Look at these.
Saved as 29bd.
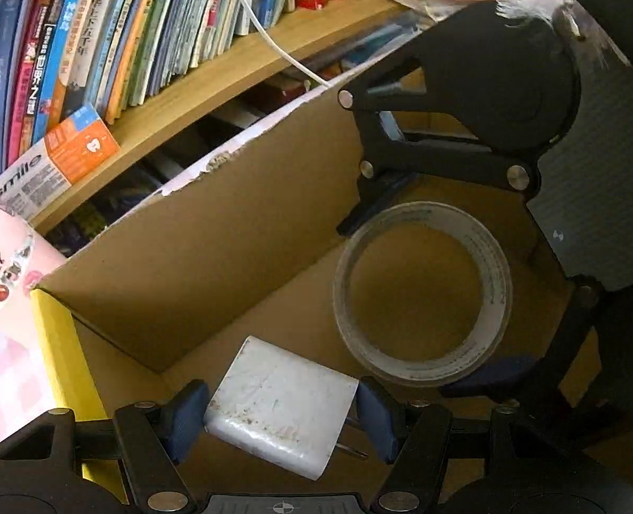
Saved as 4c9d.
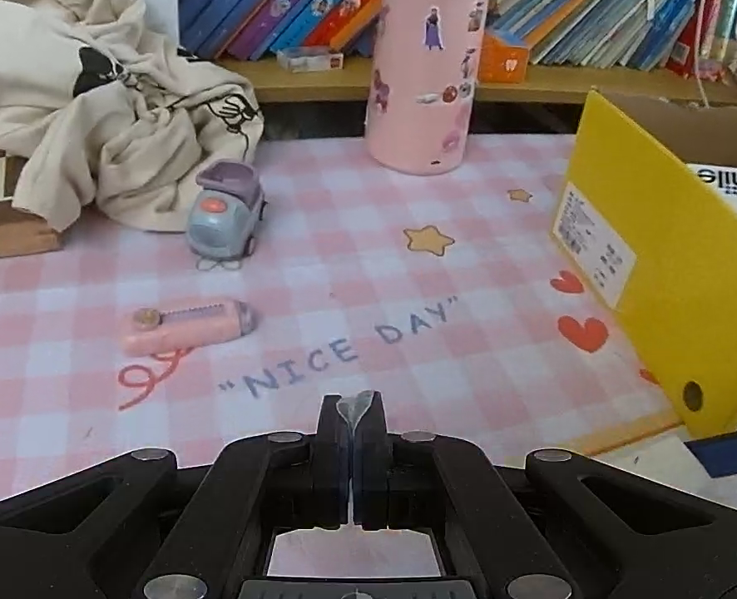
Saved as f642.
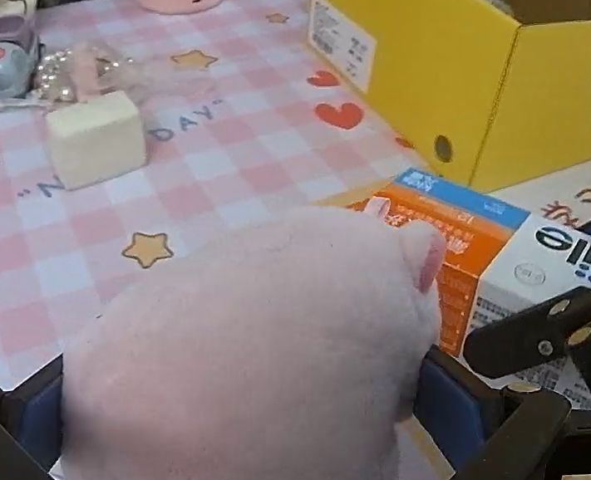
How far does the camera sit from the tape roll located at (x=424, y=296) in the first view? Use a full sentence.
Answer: Along the camera's viewing axis, the tape roll located at (x=424, y=296) in the first view is 23.2 cm out.
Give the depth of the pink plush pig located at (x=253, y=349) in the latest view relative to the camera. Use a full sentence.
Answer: Seen from the camera, the pink plush pig located at (x=253, y=349) in the latest view lies at a depth of 11.0 cm.
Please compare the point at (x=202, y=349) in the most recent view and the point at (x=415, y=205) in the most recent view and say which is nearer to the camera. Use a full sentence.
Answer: Of the point at (x=202, y=349) in the most recent view and the point at (x=415, y=205) in the most recent view, the camera is closer to the point at (x=202, y=349) in the most recent view.
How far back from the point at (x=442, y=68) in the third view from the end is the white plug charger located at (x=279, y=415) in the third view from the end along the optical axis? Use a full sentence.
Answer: The white plug charger located at (x=279, y=415) in the third view from the end is farther from the camera than the point at (x=442, y=68) in the third view from the end by 3.2 cm.
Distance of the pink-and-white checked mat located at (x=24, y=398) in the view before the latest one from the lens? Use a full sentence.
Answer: By my estimate, the pink-and-white checked mat located at (x=24, y=398) in the view before the latest one is 28.9 cm from the camera.
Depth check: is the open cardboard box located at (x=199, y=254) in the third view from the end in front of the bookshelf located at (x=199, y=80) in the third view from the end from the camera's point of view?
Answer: yes
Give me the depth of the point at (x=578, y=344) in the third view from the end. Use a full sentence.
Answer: The camera sees the point at (x=578, y=344) in the third view from the end at a depth of 10.0 cm.
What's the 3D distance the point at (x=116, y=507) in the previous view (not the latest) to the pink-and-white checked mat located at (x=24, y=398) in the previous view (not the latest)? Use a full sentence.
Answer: The distance of the point at (x=116, y=507) in the previous view (not the latest) from the pink-and-white checked mat located at (x=24, y=398) in the previous view (not the latest) is about 26.0 cm.
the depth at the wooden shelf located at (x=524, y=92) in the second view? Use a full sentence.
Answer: The camera depth at the wooden shelf located at (x=524, y=92) in the second view is 57.9 cm.
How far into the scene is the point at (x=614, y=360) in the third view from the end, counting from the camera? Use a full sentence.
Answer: The depth of the point at (x=614, y=360) in the third view from the end is 8.9 cm.
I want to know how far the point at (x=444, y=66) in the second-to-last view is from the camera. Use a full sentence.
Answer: From the lens, the point at (x=444, y=66) in the second-to-last view is about 43.8 cm away.
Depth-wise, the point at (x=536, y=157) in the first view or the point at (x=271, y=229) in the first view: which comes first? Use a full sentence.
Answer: Of the point at (x=536, y=157) in the first view and the point at (x=271, y=229) in the first view, nearest the camera position is the point at (x=536, y=157) in the first view.
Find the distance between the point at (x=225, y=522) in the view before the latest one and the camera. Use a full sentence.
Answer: The camera's distance to the point at (x=225, y=522) in the view before the latest one comes out to 7.5 cm.
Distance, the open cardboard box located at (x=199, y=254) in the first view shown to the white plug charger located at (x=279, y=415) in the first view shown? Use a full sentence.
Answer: The open cardboard box located at (x=199, y=254) in the first view shown and the white plug charger located at (x=279, y=415) in the first view shown are 9.2 cm apart.
